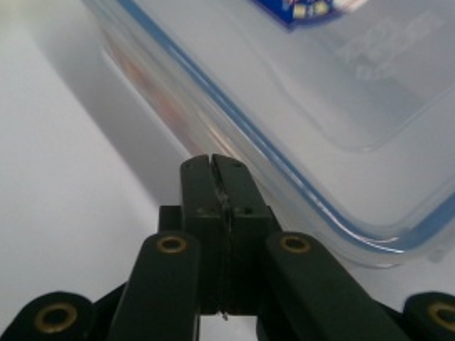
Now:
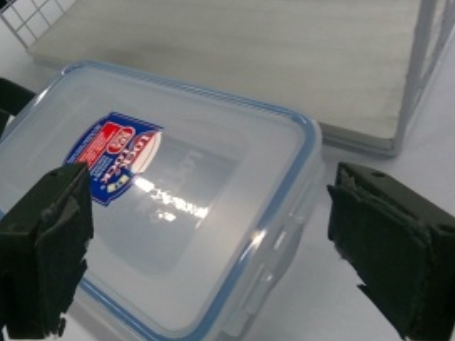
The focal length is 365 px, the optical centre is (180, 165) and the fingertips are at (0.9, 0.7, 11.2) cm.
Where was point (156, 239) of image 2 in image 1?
[360, 100]
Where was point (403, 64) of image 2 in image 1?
out of view
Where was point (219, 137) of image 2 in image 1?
out of view
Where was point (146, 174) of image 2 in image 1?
[355, 16]
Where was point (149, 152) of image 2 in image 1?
out of view
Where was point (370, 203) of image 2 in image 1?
out of view
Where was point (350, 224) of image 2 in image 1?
out of view
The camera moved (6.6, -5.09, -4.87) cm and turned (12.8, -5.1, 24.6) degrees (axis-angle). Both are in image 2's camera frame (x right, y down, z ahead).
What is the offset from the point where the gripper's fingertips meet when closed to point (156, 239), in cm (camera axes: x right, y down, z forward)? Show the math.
Same point in image 1: (360, 100)
Lens distortion: small
Without the rotation = (360, 100) rotated by (-12.8, 5.1, -24.6) degrees = (366, 103)
Parallax in x = 366 − 156 = 210 px
Pixels from centre = 366 − 180 = 186 px
Depth = (focal length × move right − pixels from centre × move ahead) ÷ parallax = (365 × 6.6 − 186 × (-4.87)) ÷ 210 = (2409 − (-905.82)) ÷ 210 = 3314.82 ÷ 210 = 15.8 cm
Right of the camera = (x − centre x) × depth ÷ focal length = (156 − 180) × 15.8 ÷ 365 = -1.0 cm
Down from the camera = (y − centre y) × depth ÷ focal length = (239 − 165) × 15.8 ÷ 365 = 3.2 cm
From the fingertips = (right, down, depth) − fingertips = (-1.0, 3.2, 15.8) − (0.9, 0.7, 11.2) = (-1.9, 2.5, 4.6) cm
Between the fingers? no
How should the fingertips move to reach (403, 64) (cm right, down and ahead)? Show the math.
Same point in image 1: out of view, so can't triangulate
Estimated depth ≈ 23.2 cm
Right of the camera ≈ 14.4 cm
Down from the camera ≈ -6.5 cm
From the fingertips = (right, down, depth) − fingertips = (14.4, -6.5, 23.2) − (0.9, 0.7, 11.2) = (13.5, -7.2, 12.0) cm
Between the fingers? no
